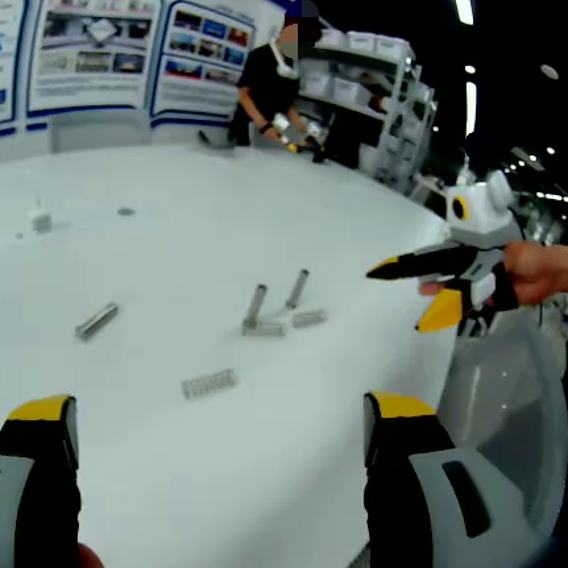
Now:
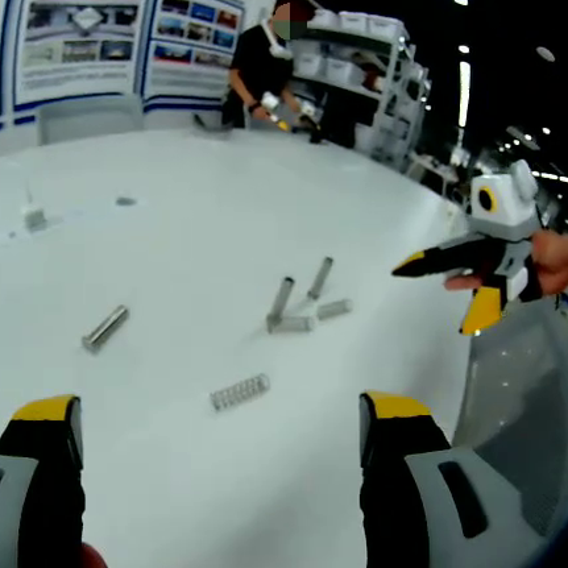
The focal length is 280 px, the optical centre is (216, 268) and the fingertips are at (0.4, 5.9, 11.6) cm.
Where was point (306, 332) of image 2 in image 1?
[280, 337]
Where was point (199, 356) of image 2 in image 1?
[177, 350]
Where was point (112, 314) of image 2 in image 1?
[104, 309]
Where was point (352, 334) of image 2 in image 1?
[326, 341]
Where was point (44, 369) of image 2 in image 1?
[39, 354]
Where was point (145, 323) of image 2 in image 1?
[134, 320]
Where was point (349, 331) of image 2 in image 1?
[323, 338]
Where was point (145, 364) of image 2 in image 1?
[129, 354]
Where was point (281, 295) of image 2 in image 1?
[255, 301]
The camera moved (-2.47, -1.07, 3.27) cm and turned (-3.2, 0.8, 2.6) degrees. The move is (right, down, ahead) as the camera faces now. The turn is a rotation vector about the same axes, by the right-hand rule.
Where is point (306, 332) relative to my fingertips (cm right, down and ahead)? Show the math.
Same point in image 1: (280, 337)
Lens distortion: too large to triangulate
Estimated depth ≈ 29.2 cm
Right of the camera ≈ 9.9 cm
Down from the camera ≈ 7.0 cm
From the fingertips = (right, down, depth) - fingertips = (9.9, 7.0, 29.2) - (0.4, 5.9, 11.6) = (9.5, 1.1, 17.6) cm
Between the fingers? no
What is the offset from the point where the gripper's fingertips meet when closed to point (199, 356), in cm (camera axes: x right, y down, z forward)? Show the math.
Same point in image 1: (177, 350)
Lens distortion: small
Corrected for the turn = (177, 350) rotated by (3.2, -0.8, -2.6) degrees = (177, 335)
Shift in x = 177 - 199 = -22 px
Pixels from centre = 177 - 216 = -39 px
Depth = (focal length · move right - pixels from centre · move ahead) / shift = (280 · (-2.47) - (-39) · 3.27) / (-22) = (-691.6 - (-127.53)) / (-22) = -564.07 / (-22) = 25.6 cm
Right of the camera ≈ -1.6 cm
Down from the camera ≈ 8.3 cm
From the fingertips = (right, down, depth) - fingertips = (-1.6, 8.3, 25.6) - (0.4, 5.9, 11.6) = (-2.0, 2.4, 14.0) cm
Between the fingers? no
